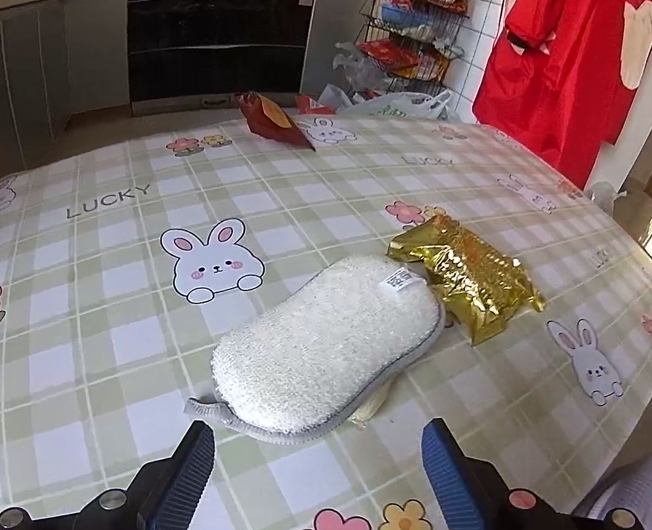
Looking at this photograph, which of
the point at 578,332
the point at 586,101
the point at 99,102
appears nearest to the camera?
the point at 578,332

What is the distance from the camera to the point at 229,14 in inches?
61.04

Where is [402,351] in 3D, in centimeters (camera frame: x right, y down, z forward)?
(4.6, 5.1, 21.9)

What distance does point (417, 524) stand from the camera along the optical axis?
0.165m

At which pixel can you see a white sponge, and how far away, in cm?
[328,345], 21.0 cm

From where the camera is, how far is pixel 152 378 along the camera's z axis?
0.675ft

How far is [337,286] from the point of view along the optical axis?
24.5 cm

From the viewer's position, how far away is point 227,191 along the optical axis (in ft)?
1.215

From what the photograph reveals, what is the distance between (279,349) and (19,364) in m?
0.186

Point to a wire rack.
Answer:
[411,34]

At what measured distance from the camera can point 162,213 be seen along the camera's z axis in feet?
1.079

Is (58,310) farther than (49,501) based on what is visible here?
Yes

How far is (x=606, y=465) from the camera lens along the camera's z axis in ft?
0.661

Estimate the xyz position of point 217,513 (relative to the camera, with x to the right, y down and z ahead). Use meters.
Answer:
(-0.055, 0.123, 0.155)

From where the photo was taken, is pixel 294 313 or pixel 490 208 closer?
pixel 294 313

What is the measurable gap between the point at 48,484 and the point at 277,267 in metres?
0.225

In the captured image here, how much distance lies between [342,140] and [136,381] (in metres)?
0.423

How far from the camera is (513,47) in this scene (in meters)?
0.857

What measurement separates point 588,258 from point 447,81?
4.428 ft
